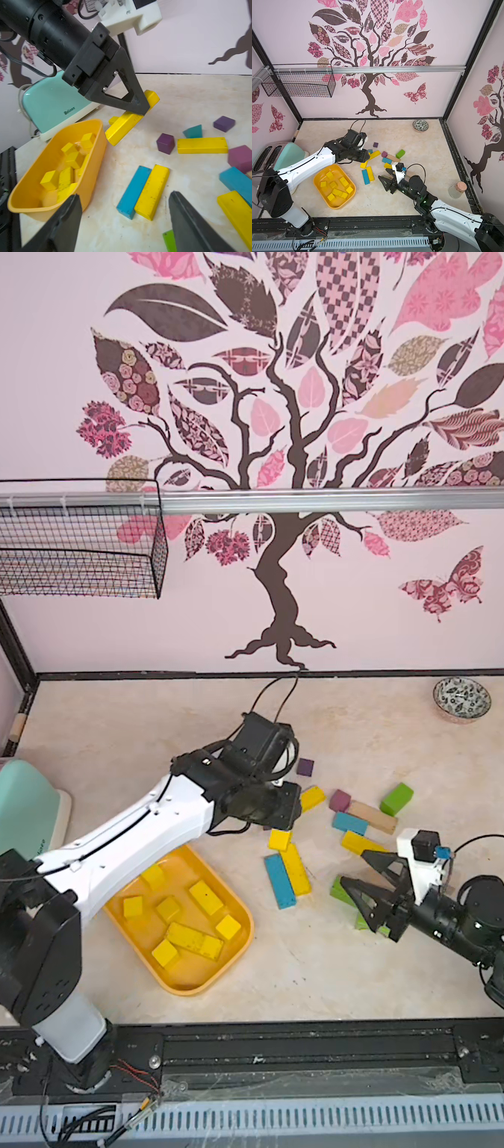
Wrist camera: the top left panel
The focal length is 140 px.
gripper has to go right for the blue bar near (134, 192)? Answer yes or no.
Yes
Is the long yellow bar near (122, 128) inside 20 cm of the manipulator's finger tips? Answer yes or no.
Yes
How far ahead of the fingertips is the blue bar near (134, 192), measured along the gripper's pointing direction?
About 11.5 cm
